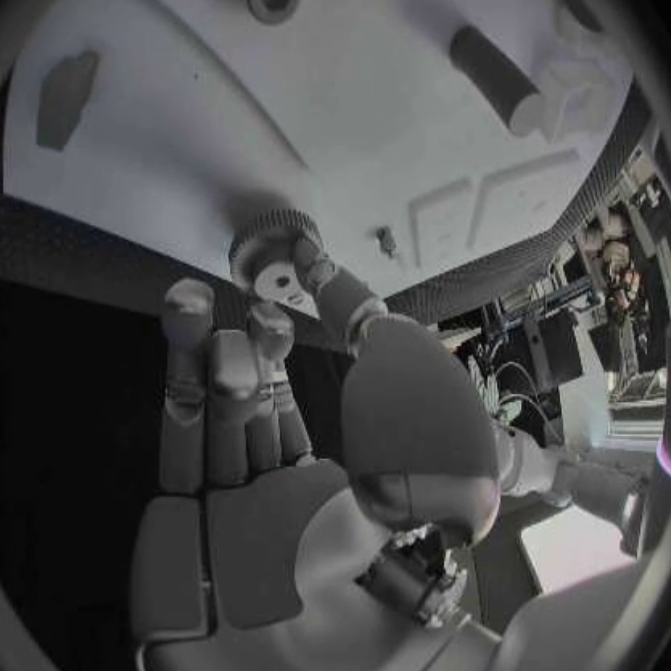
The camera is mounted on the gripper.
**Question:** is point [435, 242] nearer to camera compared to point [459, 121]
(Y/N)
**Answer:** N

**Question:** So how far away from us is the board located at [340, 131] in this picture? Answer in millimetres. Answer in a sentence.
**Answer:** That's 80 mm.

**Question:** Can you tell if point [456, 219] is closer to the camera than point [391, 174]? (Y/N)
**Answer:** N

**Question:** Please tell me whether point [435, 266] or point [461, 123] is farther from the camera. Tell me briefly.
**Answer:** Looks like point [435, 266].

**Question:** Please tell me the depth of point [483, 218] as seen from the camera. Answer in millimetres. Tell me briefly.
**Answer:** Approximately 173 mm.

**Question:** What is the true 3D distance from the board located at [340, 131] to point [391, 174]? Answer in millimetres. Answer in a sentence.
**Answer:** They're about 52 mm apart.

